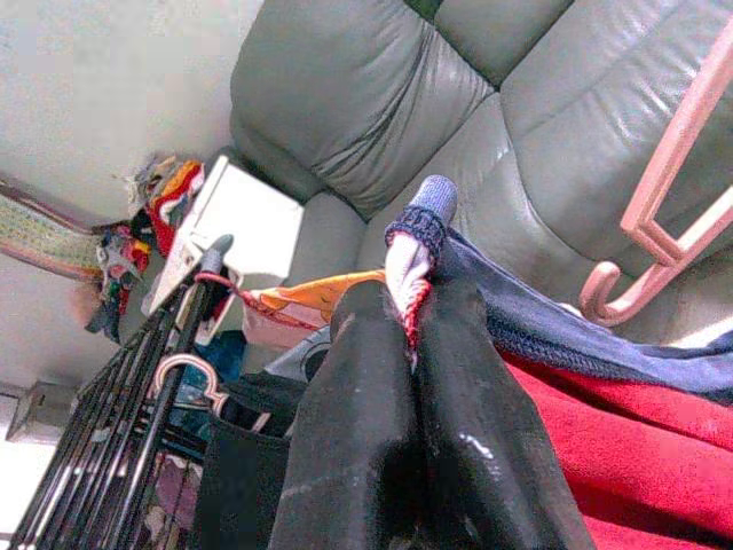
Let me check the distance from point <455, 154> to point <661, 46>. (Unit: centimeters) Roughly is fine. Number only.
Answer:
47
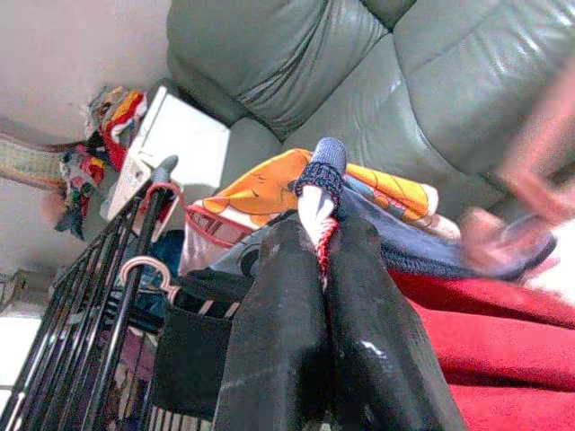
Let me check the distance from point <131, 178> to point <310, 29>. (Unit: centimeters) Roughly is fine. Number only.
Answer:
69
